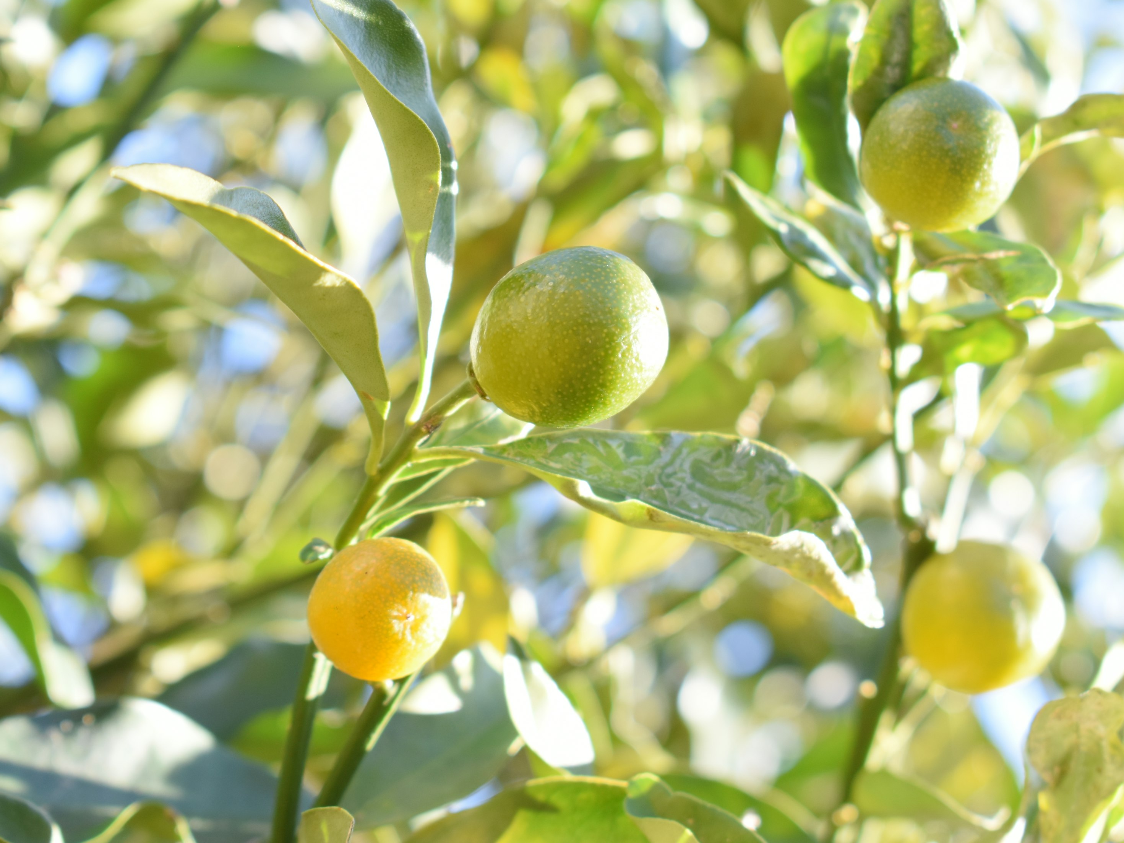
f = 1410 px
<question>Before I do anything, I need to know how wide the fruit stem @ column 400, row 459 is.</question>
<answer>Maybe 0.3 centimetres.</answer>
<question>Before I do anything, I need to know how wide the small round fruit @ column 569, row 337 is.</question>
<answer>Maybe 2.5 centimetres.</answer>
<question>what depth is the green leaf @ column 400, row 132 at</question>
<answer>About 20.5 centimetres from the camera.</answer>
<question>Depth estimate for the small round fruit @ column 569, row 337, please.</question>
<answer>Somewhere near 19.3 centimetres.</answer>
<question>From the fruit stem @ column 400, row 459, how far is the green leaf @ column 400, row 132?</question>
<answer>approx 4.8 centimetres</answer>
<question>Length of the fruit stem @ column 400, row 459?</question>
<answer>3.2 centimetres.</answer>
